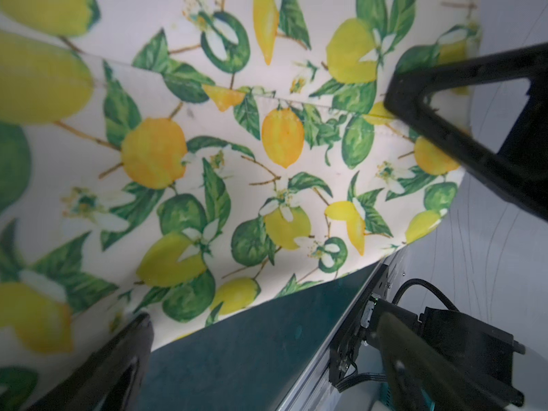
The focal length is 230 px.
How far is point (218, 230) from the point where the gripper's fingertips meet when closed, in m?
0.044

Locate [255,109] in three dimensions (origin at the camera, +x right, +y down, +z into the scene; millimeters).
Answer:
(-8, -39, 99)

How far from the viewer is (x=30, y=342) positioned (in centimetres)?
6.3

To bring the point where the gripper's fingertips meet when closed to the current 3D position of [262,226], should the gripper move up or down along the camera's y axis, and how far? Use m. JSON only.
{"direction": "up", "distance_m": 0.039}

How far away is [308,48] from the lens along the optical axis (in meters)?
0.097

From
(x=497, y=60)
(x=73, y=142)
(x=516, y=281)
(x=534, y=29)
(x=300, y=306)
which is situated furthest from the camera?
(x=516, y=281)

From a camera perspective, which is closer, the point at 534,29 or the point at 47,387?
the point at 47,387

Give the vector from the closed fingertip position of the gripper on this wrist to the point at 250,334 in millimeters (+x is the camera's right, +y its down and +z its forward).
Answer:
(-10, 31, 58)

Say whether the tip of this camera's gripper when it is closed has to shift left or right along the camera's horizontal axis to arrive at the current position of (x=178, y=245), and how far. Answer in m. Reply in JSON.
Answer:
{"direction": "left", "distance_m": 0.034}

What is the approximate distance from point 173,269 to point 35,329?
41 millimetres

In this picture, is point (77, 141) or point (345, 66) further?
point (345, 66)

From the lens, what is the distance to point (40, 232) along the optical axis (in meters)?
0.060

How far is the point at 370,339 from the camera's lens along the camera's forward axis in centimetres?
32.3

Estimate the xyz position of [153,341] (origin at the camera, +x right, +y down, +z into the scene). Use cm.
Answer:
(-5.1, 5.4, 9.7)

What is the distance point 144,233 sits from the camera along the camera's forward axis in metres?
0.083

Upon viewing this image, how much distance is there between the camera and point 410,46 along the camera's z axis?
0.354ft

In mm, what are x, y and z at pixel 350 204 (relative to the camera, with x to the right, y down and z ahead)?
(42, 0, 131)

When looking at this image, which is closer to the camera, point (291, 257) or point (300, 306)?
point (291, 257)

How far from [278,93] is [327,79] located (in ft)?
0.081

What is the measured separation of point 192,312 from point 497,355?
33.4cm

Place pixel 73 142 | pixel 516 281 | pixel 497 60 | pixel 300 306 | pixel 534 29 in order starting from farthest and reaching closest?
pixel 516 281 > pixel 534 29 > pixel 300 306 > pixel 497 60 > pixel 73 142

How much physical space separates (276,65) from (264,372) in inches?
7.37

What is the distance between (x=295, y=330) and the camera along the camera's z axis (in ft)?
0.656

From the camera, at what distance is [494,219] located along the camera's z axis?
0.441 m

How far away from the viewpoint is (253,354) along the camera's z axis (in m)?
0.159

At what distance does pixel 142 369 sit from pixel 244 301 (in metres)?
0.046

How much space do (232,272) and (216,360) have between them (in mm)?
61
